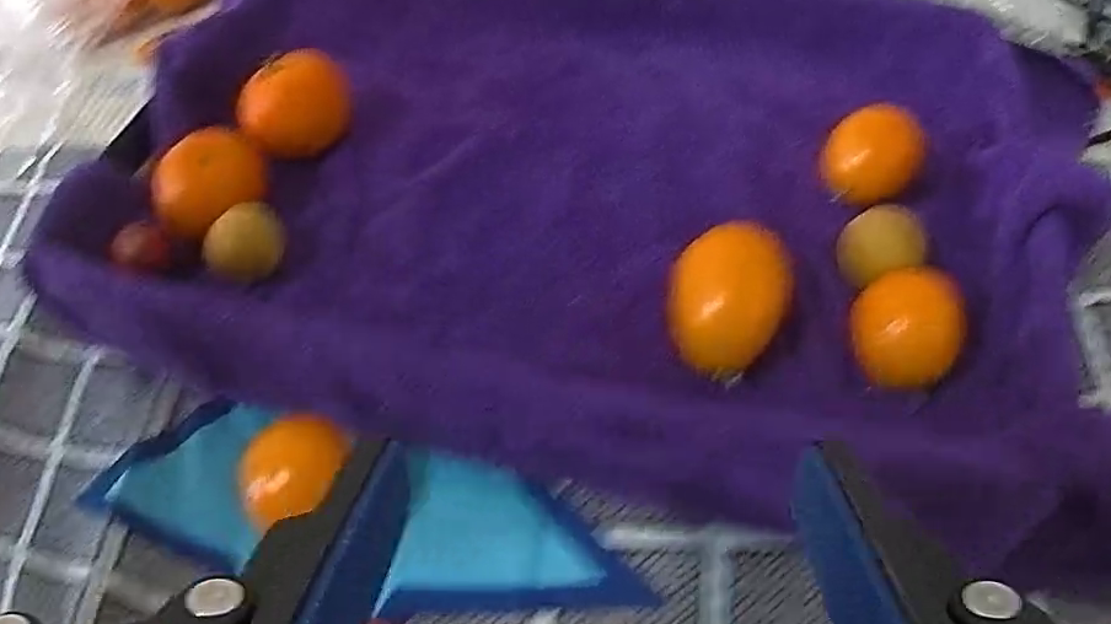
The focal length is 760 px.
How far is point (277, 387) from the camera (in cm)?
19.5
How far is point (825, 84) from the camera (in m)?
0.29
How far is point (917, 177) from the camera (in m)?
0.26
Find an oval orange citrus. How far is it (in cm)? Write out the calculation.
Location: (730, 299)
Endpoints: (678, 356), (777, 237)
Size in the image = √((777 - 678)² + (356 - 237)²) = 155 px
Physical size ≈ 4.3 cm
Depth = focal length × physical size / size in the image = 760 × 4.3 / 155 = 21.1 cm
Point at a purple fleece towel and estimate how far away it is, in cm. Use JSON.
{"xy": [564, 157], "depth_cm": 26.8}
